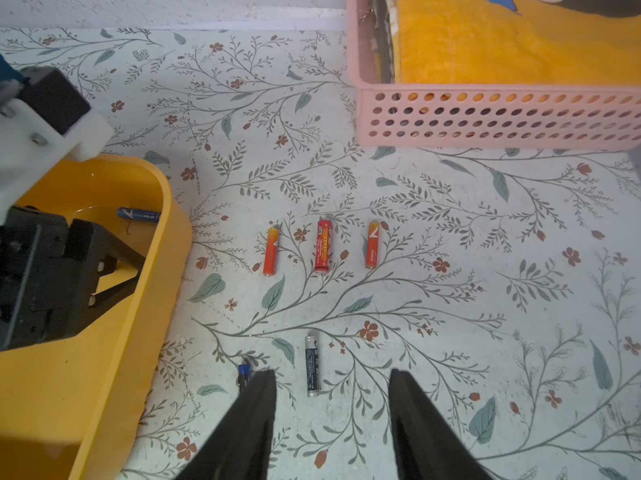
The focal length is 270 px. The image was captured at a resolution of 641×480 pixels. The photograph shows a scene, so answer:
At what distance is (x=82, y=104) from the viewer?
0.178 meters

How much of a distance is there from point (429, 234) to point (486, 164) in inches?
4.30

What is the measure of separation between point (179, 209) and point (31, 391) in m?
0.181

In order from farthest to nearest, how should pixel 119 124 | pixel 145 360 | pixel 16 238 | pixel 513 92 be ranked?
1. pixel 119 124
2. pixel 513 92
3. pixel 145 360
4. pixel 16 238

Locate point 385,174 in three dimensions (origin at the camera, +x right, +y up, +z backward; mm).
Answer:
(72, 68, -293)

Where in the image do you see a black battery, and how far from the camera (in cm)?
[313,366], 22.0 cm

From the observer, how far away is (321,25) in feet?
1.296

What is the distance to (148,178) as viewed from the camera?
0.789ft

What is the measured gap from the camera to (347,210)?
0.916 ft

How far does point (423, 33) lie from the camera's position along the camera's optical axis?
22.7 centimetres

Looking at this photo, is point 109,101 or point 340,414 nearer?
point 340,414

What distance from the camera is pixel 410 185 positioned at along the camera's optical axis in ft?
0.941

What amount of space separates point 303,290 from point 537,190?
0.267 m

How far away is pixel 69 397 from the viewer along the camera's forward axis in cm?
22.8

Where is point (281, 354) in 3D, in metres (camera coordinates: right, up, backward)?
(-0.033, -0.091, -0.233)

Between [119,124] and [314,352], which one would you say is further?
[119,124]

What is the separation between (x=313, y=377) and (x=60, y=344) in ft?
0.723

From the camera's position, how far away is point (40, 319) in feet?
0.519
